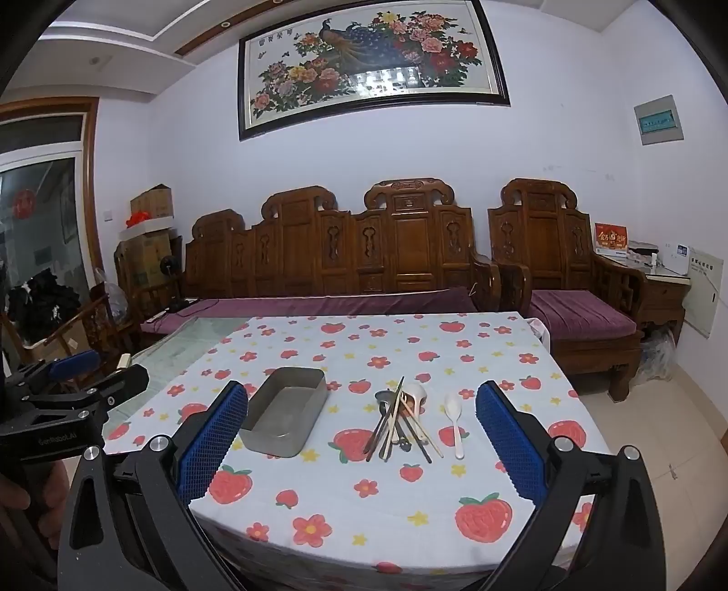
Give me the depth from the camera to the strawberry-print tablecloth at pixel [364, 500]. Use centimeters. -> 32.6 cm
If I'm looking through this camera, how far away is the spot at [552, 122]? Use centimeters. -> 114.4 cm
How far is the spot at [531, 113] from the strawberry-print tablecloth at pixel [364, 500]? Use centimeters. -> 196.3 cm
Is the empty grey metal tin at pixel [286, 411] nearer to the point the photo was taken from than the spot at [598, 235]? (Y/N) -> Y
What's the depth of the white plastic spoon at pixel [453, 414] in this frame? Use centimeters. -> 47.5 cm
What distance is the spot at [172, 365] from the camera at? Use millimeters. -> 740 mm
